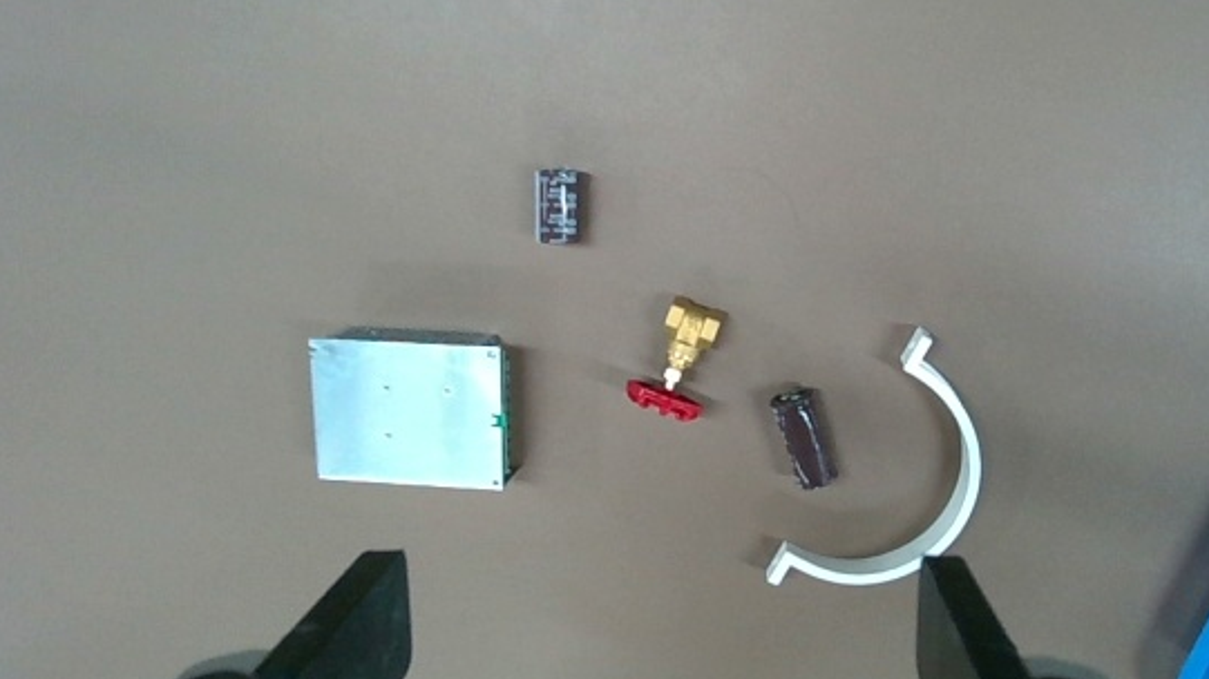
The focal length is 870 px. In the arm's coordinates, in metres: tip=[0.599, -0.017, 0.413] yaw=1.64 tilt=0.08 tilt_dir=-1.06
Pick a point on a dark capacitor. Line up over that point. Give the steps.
Dark capacitor: pixel (796, 412)
Where the gripper would land: (748, 292)
Offset right in the image ≈ 0.031 m
Offset up in the image ≈ -0.076 m
Image right, in the arm's axes = (cos(yaw), sin(yaw)) = (cos(1.64), sin(1.64)) = (-0.069, 0.998)
Image up, in the arm's axes = (-sin(yaw), cos(yaw)) = (-0.998, -0.069)
Move = offset right × image right + offset up × image up = 0.031 × (-0.069, 0.998) + (-0.076) × (-0.998, -0.069) = (0.074, 0.036) m
Target = tip + move = (0.599, -0.017) + (0.074, 0.036) = (0.673, 0.019) m
Distance to move = √(0.074² + 0.036²) = 0.082 m
Lined up to begin with (within 0.02 m)? 0.082 ≥ 0.02, so no
